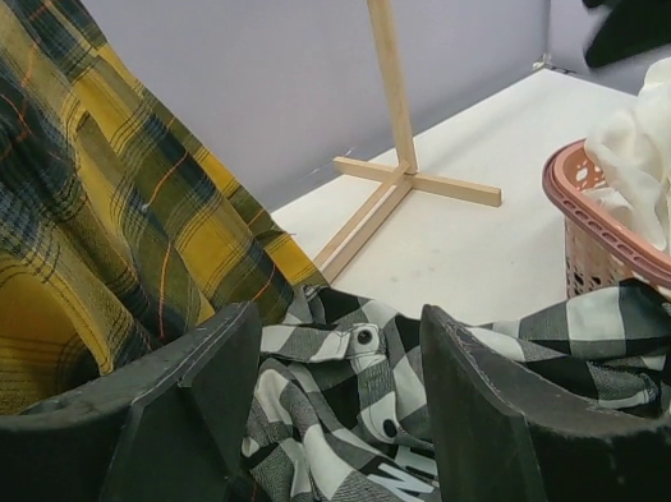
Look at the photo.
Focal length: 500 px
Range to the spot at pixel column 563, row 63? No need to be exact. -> 937 mm.
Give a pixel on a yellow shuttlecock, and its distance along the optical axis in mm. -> Not found.
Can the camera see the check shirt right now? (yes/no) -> Yes.
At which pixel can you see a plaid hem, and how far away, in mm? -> column 67, row 226, 196 mm
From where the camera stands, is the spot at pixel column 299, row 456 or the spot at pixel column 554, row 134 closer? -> The spot at pixel column 299, row 456.
